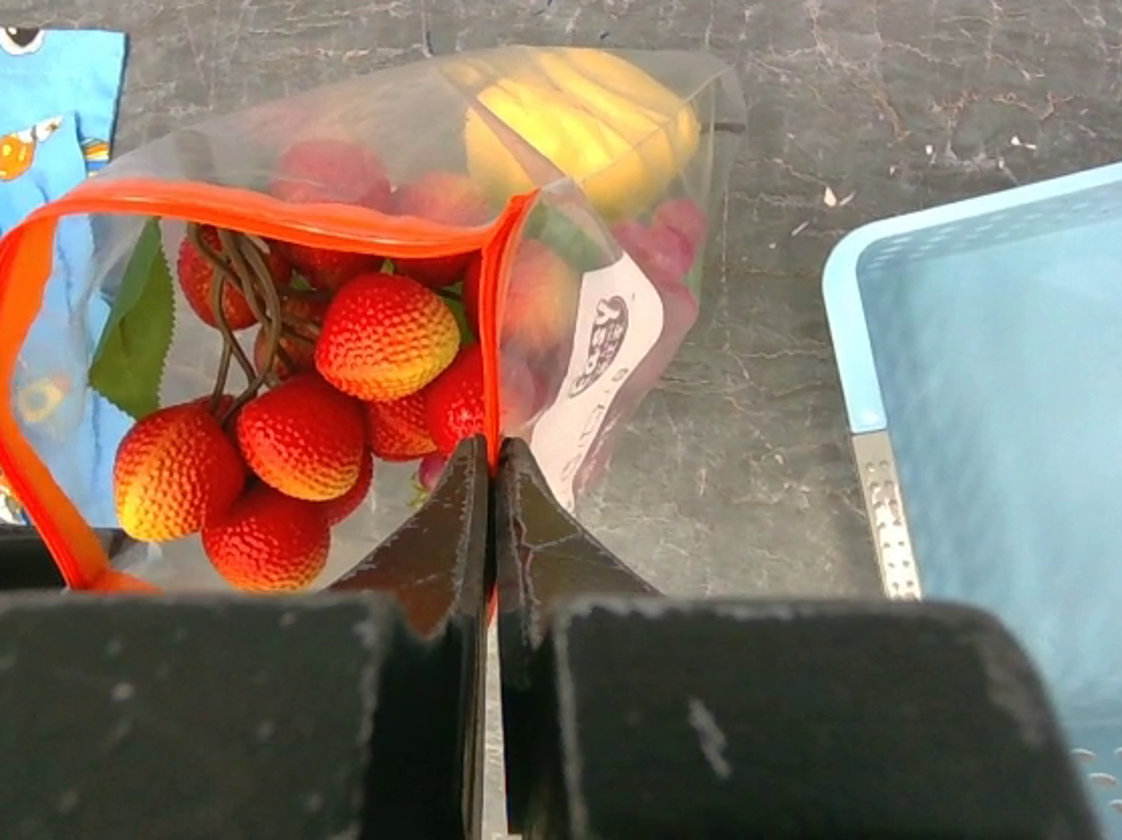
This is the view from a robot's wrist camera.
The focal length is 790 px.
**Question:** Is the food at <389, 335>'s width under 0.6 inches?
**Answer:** no

